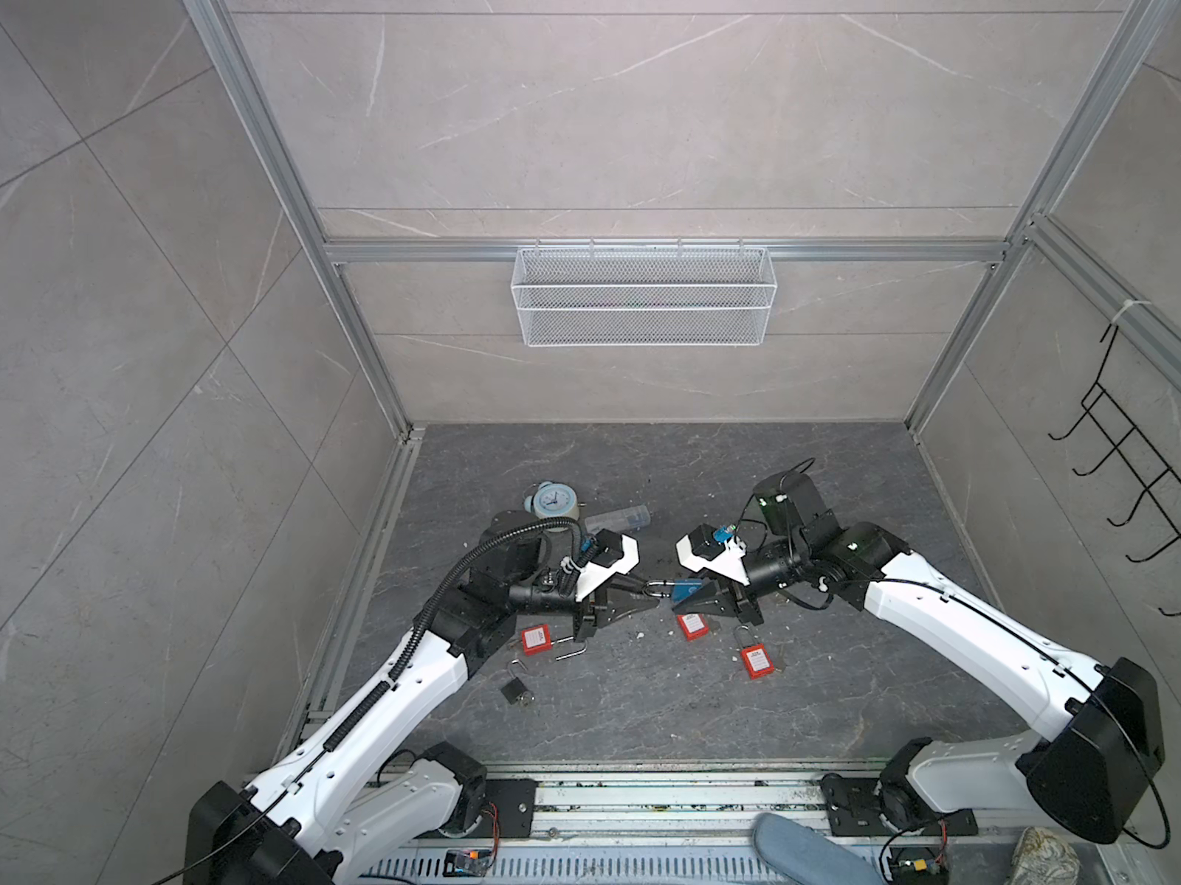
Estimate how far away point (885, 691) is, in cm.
86.1
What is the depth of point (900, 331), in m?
1.094
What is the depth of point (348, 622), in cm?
95.3
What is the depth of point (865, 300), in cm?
102.6
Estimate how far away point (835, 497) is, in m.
1.108
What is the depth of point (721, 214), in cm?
90.4
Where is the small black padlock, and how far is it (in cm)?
(516, 692), 85.2 cm
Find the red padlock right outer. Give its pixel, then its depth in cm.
(758, 662), 87.1 cm
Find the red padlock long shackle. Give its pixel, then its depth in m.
(535, 640), 0.892 m
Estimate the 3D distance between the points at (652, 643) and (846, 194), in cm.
80.9
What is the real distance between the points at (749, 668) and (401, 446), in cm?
91.0
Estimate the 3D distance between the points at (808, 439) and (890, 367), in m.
0.225
